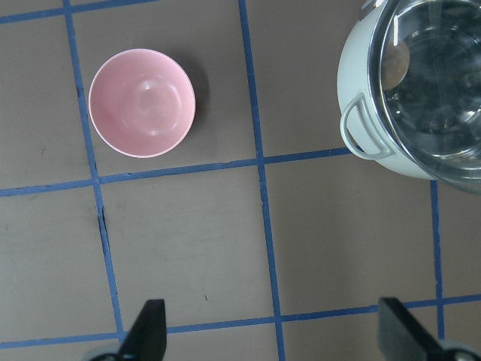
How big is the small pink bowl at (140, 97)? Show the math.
True size ≈ 13.2 cm
Edge pixels: (103, 64), (180, 141)
Apparent size = √((180 - 103)² + (141 - 64)²) = 109 px
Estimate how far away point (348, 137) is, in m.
0.379
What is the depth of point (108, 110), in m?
0.462
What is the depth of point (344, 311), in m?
0.516
